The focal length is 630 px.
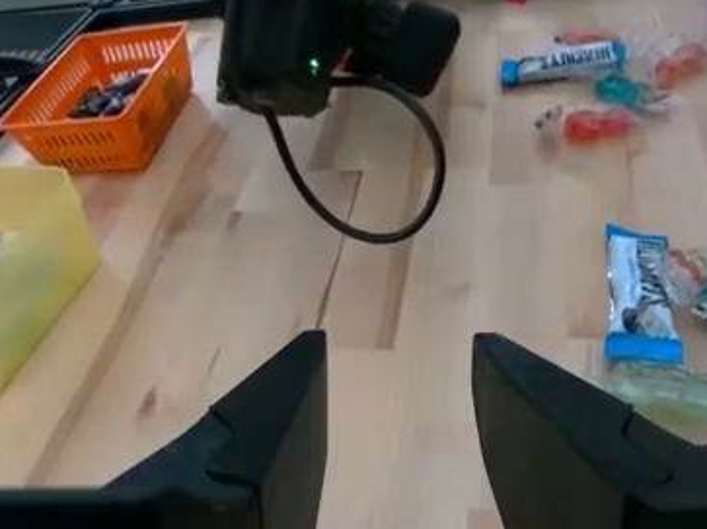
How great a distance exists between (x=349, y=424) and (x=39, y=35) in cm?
345.3

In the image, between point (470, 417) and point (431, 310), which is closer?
point (470, 417)

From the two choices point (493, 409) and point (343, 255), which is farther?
point (343, 255)

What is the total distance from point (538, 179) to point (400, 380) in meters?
0.173

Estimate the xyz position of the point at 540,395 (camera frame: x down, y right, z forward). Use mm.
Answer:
(17, 24, 81)

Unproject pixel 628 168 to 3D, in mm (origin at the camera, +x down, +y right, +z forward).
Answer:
(-62, 176, 405)

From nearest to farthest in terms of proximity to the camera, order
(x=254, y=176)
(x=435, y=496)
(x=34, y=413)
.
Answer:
1. (x=435, y=496)
2. (x=34, y=413)
3. (x=254, y=176)

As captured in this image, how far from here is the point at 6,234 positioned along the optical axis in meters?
0.428

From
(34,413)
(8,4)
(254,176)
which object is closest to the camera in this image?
(34,413)

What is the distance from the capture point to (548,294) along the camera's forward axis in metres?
0.344

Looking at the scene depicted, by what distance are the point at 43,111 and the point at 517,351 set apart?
52.3cm

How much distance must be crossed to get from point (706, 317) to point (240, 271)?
0.260m

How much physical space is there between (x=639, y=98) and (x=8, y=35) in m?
3.561

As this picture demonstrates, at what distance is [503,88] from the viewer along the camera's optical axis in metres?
0.493

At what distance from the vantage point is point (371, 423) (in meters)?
0.308

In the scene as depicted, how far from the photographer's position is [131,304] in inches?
15.52

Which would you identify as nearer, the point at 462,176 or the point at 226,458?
the point at 226,458

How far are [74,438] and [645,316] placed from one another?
0.296 metres

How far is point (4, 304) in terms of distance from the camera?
0.353 meters

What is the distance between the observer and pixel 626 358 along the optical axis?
0.982 feet

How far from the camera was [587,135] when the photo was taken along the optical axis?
42.8 cm

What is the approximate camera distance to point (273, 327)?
0.361m

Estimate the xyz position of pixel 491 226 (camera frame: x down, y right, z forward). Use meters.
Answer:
(-0.023, 0.085, 0.389)
